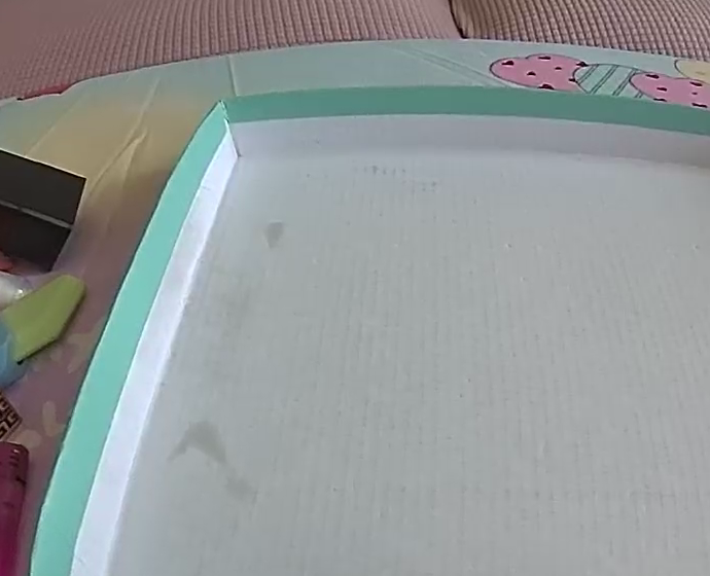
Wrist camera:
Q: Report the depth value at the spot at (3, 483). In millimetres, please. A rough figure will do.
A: approx. 176 mm
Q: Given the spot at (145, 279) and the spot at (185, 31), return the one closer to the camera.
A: the spot at (145, 279)
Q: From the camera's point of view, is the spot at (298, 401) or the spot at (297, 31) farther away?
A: the spot at (297, 31)
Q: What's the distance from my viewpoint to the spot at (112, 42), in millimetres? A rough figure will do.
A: approx. 478 mm
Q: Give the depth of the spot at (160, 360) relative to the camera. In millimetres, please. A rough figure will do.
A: approx. 207 mm
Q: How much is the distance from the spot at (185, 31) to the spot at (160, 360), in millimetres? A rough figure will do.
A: approx. 363 mm
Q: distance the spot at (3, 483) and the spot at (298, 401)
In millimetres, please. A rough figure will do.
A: approx. 102 mm
